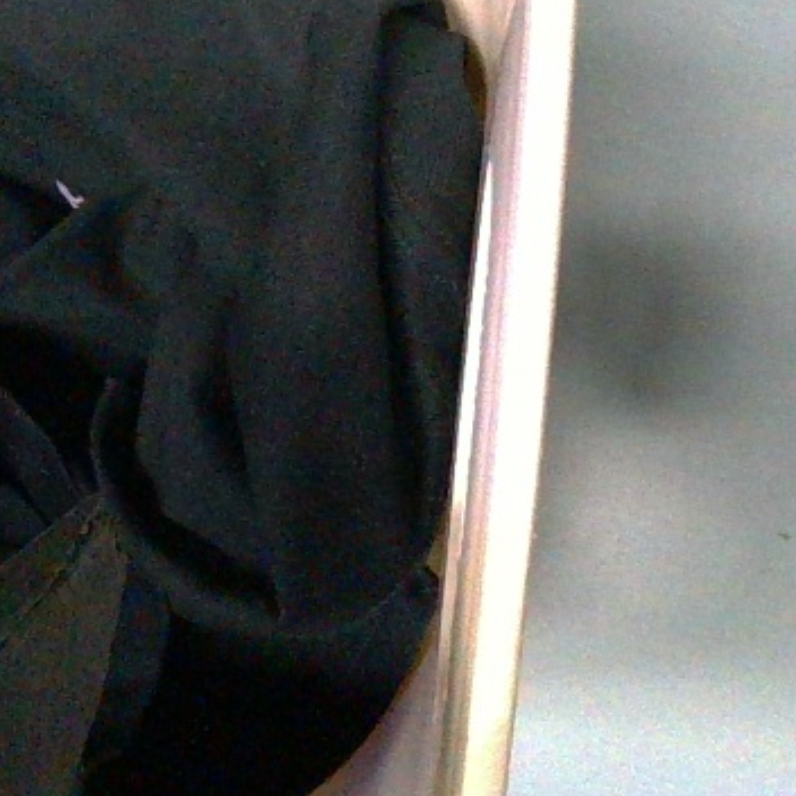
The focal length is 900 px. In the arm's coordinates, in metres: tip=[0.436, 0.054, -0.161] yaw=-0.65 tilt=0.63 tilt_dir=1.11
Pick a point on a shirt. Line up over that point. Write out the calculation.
Shirt: pixel (127, 279)
Going straight down, the gripper lands at: (497, 438)
Offset right in the picture ≈ -0.099 m
Offset up in the picture ≈ 0.043 m
Picture right, in the arm's axes = (cos(yaw), sin(yaw)) = (cos(-0.65), sin(-0.65)) = (0.796, -0.605)
Picture up, in the arm's axes = (-sin(yaw), cos(yaw)) = (0.605, 0.796)
Move = offset right · picture right + offset up · picture up = -0.099 · (0.796, -0.605) + 0.043 · (0.605, 0.796) = (-0.053, 0.094) m
Goal = tip + move = (0.436, 0.054) + (-0.053, 0.094) = (0.383, 0.148) m
Distance to move = √((-0.053)² + 0.094²) = 0.108 m
Lined up before moving (within 0.02 m)? 0.108 ≥ 0.02, so no
